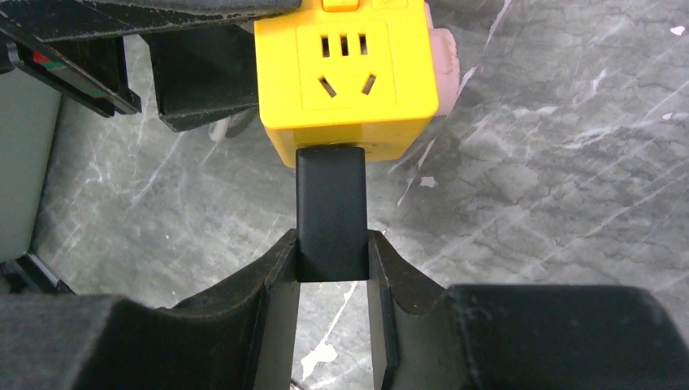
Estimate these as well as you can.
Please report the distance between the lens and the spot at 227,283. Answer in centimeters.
Around 9 cm.

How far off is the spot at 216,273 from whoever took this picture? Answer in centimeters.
Around 26 cm.

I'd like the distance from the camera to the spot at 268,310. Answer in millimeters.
Around 90 mm.

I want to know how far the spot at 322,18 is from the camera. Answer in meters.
Around 0.12 m.

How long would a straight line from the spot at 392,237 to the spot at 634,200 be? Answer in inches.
Around 5 in.

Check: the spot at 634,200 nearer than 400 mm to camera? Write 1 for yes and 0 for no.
1

